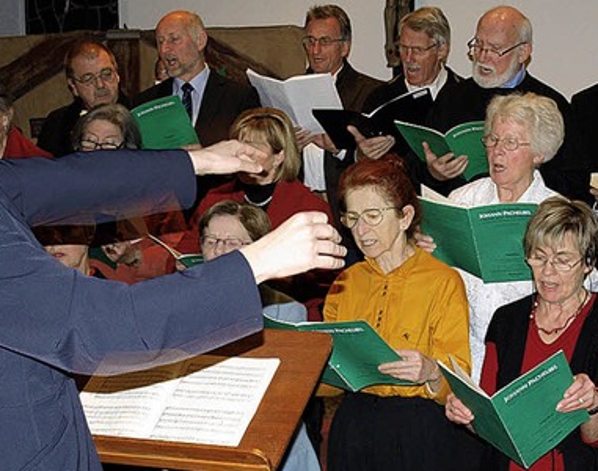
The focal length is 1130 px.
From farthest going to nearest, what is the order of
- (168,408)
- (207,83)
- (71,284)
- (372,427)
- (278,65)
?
(278,65), (207,83), (372,427), (168,408), (71,284)

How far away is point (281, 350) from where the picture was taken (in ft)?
7.55

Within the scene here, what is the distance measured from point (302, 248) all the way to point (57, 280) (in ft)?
1.04

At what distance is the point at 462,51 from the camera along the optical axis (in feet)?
24.2

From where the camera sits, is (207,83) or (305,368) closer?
(305,368)

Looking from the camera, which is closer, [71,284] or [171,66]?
[71,284]

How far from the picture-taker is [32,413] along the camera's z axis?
1.62 m

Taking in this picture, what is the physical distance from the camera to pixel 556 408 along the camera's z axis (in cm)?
275

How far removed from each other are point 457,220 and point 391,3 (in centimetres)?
425

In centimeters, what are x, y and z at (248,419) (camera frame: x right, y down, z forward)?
(-9, 33, 203)

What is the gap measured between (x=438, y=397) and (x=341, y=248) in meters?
1.81

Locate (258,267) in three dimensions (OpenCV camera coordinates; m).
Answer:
(-0.05, 0.04, 1.48)

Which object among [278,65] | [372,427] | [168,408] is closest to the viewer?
[168,408]

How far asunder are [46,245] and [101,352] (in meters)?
1.91

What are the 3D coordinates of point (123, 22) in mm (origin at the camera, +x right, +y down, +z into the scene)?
(-1288, -1560, 8372)

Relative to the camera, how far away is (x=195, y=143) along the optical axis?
3.99 metres

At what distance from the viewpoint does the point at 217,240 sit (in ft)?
11.4

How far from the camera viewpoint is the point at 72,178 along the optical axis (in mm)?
2119

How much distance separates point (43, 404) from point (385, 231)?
1859 millimetres

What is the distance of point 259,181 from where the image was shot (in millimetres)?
3973

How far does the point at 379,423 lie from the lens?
3.26 meters

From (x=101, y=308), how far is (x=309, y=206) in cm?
258
